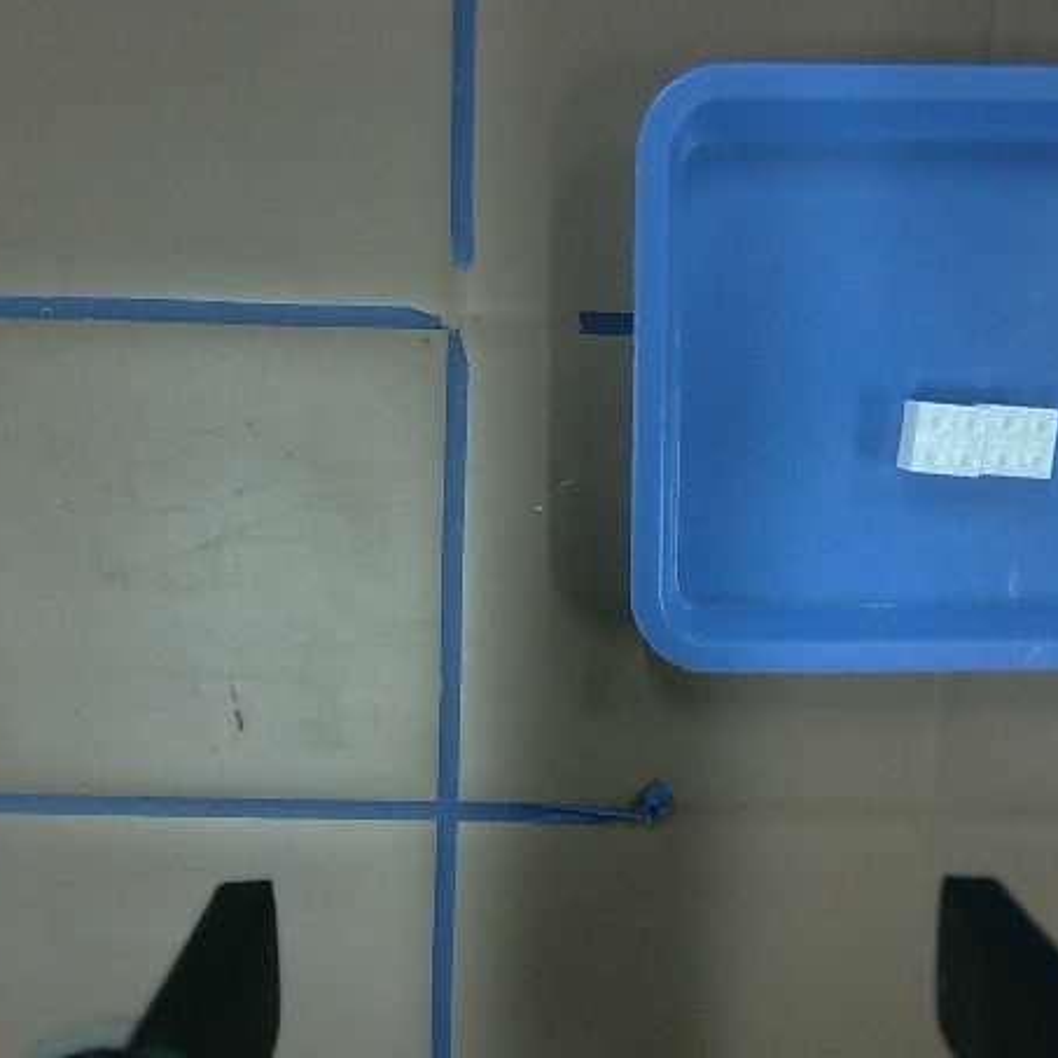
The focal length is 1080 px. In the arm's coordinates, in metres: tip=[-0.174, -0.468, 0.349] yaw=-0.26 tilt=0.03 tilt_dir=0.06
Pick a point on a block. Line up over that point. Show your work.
Block: at (940, 433)
Where the gripper would land: (538, 545)
Error right in the image ≈ 0.182 m
Error up in the image ≈ 0.051 m
Image right, in the arm's axes = (cos(yaw), sin(yaw)) = (cos(-0.26), sin(-0.26)) = (0.966, -0.257)
Image up, in the arm's axes = (-sin(yaw), cos(yaw)) = (0.257, 0.966)
Move = error right × image right + error up × image up = 0.182 × (0.966, -0.257) + 0.051 × (0.257, 0.966) = (0.189, 0.002) m
New position = tip + move = (-0.174, -0.468) + (0.189, 0.002) = (0.015, -0.466) m
Length of the move = √(0.189² + 0.002²) = 0.189 m
Already lined up (within 0.02 m)? 0.189 ≥ 0.02, so no
